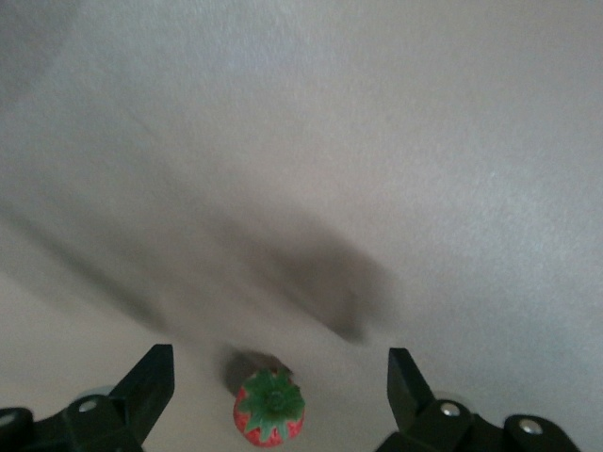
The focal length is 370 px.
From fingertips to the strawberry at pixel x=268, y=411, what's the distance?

about 0.8 in

